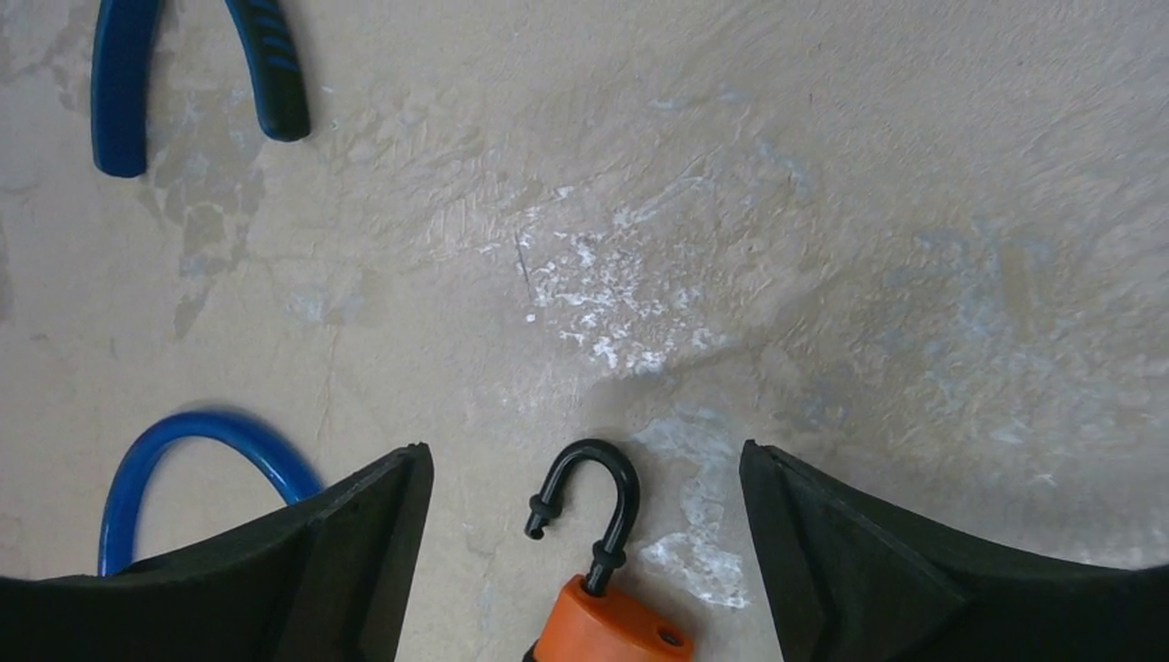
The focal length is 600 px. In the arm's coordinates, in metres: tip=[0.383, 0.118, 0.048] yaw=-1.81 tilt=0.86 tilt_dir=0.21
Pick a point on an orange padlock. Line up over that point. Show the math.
Orange padlock: pixel (603, 628)
Spot straight below the gripper: (641, 420)
Gap right in the image ≈ -0.004 m
Gap up in the image ≈ -0.056 m
Image right, in the arm's axes = (cos(yaw), sin(yaw)) = (cos(-1.81), sin(-1.81)) = (-0.237, -0.972)
Image up, in the arm's axes = (-sin(yaw), cos(yaw)) = (0.972, -0.237)
Move = gap right × image right + gap up × image up = -0.004 × (-0.237, -0.972) + (-0.056) × (0.972, -0.237) = (-0.053, 0.017) m
Goal = tip + move = (0.383, 0.118) + (-0.053, 0.017) = (0.330, 0.135) m
Length of the move = √((-0.053)² + 0.017²) = 0.056 m
Already lined up (within 0.02 m)? 0.056 ≥ 0.02, so no
